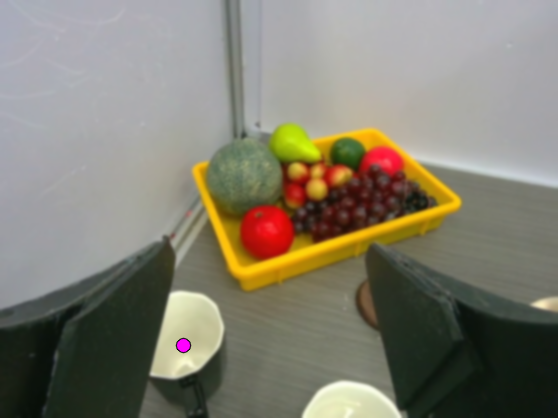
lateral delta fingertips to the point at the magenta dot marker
That's 4.0 inches to the left.
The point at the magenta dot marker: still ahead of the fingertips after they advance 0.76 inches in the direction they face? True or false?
true
